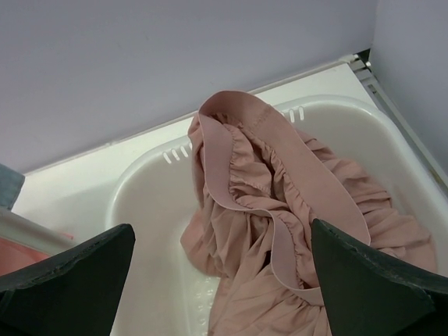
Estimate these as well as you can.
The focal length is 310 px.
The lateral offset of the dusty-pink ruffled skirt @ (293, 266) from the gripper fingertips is 62 mm right.
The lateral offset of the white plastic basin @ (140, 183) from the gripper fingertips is 108 mm left.
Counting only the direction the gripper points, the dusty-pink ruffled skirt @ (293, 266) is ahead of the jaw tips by 47 mm.
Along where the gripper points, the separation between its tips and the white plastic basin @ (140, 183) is 174 mm.
